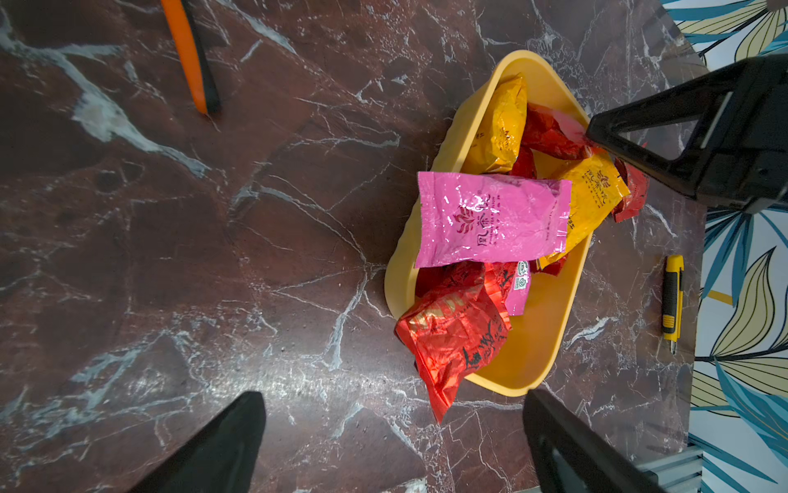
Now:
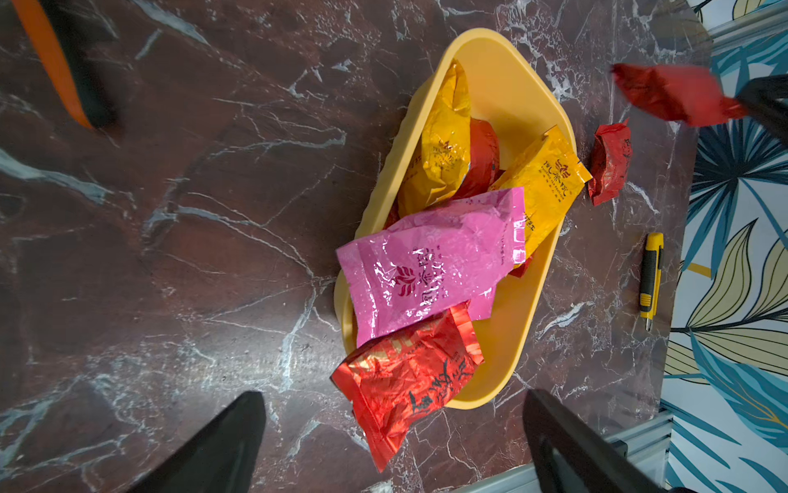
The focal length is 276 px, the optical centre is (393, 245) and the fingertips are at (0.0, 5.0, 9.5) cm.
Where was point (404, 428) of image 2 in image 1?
[458, 383]
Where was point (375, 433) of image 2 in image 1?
[430, 388]
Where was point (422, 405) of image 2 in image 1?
[473, 361]
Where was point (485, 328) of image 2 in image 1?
[518, 324]
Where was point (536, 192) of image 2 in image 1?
[578, 194]
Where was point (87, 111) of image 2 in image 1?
[207, 99]
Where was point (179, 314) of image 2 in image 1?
[252, 283]
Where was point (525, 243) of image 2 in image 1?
[565, 237]
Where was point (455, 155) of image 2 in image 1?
[509, 145]
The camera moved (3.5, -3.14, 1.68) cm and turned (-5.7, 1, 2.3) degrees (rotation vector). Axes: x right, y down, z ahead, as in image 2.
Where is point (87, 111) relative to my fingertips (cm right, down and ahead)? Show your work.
In image 1: (207, 99)
Lens distortion: small
Corrected for the turn = (207, 99) rotated by (5.7, -1, -2.3) degrees = (182, 68)
Shift in x = 182 - 87 = 95 px
Pixels from centre = 182 - 393 = -211 px
Depth = (focal length * move right - pixels from centre * move ahead) / shift = (276 * 3.5 - (-211) * 1.68) / 95 = (966 - (-354.48)) / 95 = 1320.48 / 95 = 13.9 cm
Right of the camera: about -15.4 cm
Down from the camera: about -6.3 cm
From the fingertips = (right, down, depth) - fingertips = (-15.4, -6.3, 13.9) - (0.0, 5.0, 9.5) = (-15.4, -11.3, 4.4) cm
Between the fingers? no
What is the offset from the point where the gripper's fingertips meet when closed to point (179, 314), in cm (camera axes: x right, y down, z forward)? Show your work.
In image 1: (252, 283)
Lens distortion: small
Corrected for the turn = (252, 283) rotated by (5.7, -1, -2.3) degrees = (248, 261)
Shift in x = 248 - 179 = 69 px
Pixels from centre = 248 - 393 = -145 px
Depth = (focal length * move right - pixels from centre * move ahead) / shift = (276 * 3.5 - (-145) * 1.68) / 69 = (966 - (-243.6)) / 69 = 1209.6 / 69 = 17.5 cm
Right of the camera: about -13.5 cm
Down from the camera: about 4.1 cm
From the fingertips = (right, down, depth) - fingertips = (-13.5, 4.1, 17.5) - (0.0, 5.0, 9.5) = (-13.5, -0.9, 8.0) cm
Between the fingers? no
